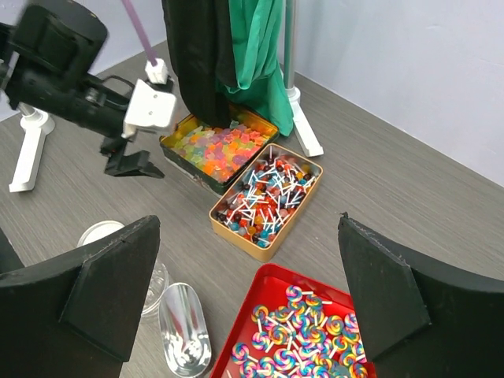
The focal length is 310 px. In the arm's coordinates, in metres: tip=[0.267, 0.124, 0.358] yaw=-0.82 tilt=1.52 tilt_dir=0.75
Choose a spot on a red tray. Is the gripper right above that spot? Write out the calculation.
Red tray: at (264, 287)
Going straight down, the gripper lands at: (247, 349)
Error right in the picture ≈ 0.024 m
Error up in the picture ≈ 0.083 m
Picture right, in the arm's axes = (cos(yaw), sin(yaw)) = (cos(-0.82), sin(-0.82)) = (0.682, -0.731)
Picture up, in the arm's axes = (-sin(yaw), cos(yaw)) = (0.731, 0.682)
Move = error right × picture right + error up × picture up = 0.024 × (0.682, -0.731) + 0.083 × (0.731, 0.682) = (0.077, 0.039) m
Goal = tip + move = (0.267, 0.124) + (0.077, 0.039) = (0.344, 0.163) m
Length of the move = √(0.077² + 0.039²) = 0.086 m
Lined up (within 0.02 m)? 0.086 ≥ 0.02, so no
